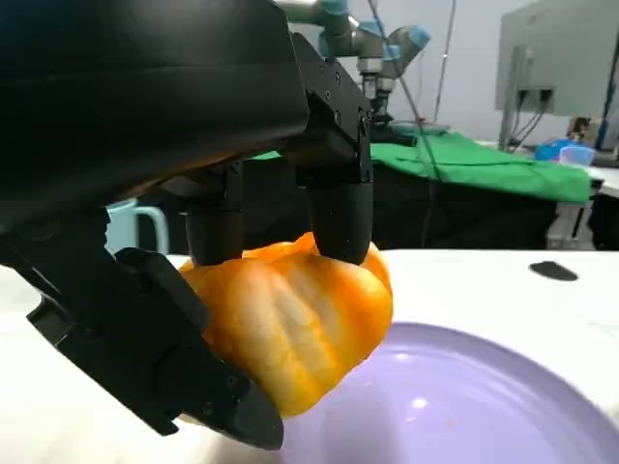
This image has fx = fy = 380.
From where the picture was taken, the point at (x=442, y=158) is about 871mm away.
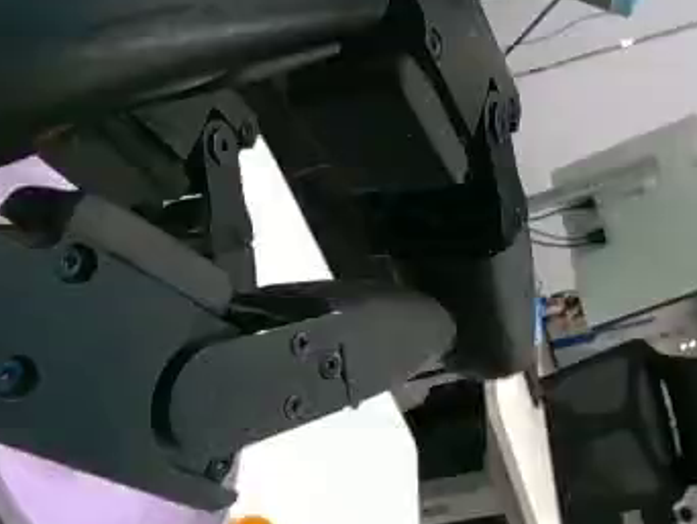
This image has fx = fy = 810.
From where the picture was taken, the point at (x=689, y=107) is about 2247mm away.
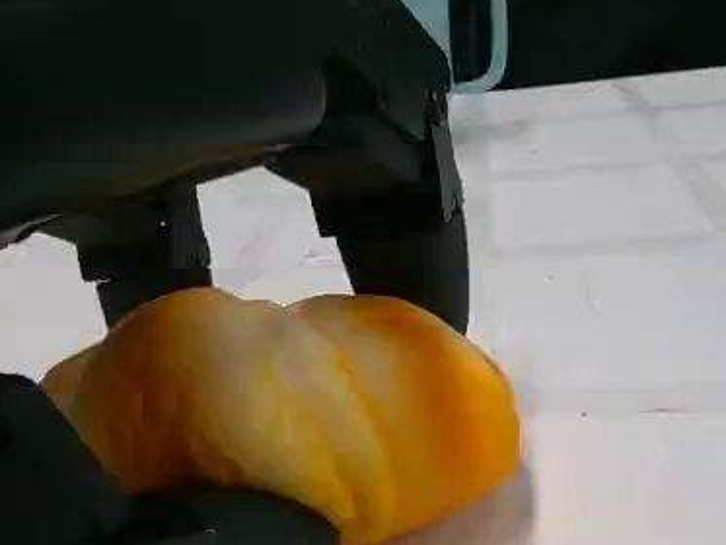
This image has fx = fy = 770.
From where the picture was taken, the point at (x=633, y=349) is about 215mm away.
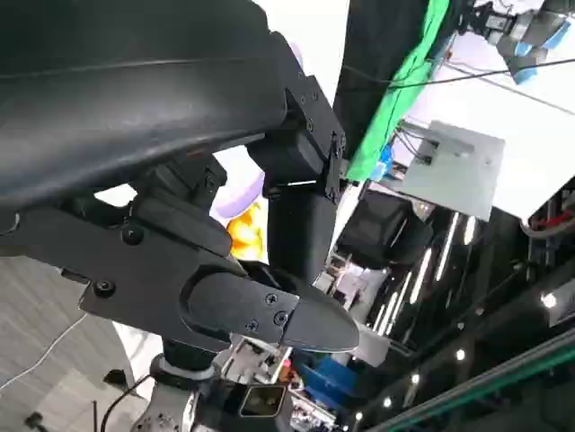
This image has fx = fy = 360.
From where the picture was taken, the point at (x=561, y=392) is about 2779mm away.
